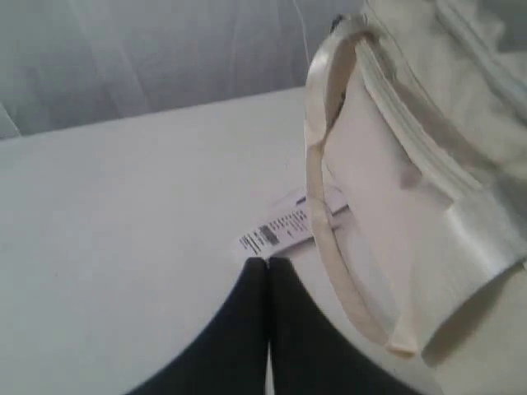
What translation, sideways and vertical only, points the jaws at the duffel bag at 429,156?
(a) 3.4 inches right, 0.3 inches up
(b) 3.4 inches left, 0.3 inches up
(a)
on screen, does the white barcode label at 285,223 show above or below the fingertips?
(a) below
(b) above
(b)
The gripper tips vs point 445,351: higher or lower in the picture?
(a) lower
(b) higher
(b)
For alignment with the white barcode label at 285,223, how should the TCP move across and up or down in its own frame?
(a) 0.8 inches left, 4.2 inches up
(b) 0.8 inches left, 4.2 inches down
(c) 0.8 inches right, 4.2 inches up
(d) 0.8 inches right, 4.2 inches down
(d)
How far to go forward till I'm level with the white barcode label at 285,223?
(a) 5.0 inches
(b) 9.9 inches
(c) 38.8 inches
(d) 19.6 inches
(b)
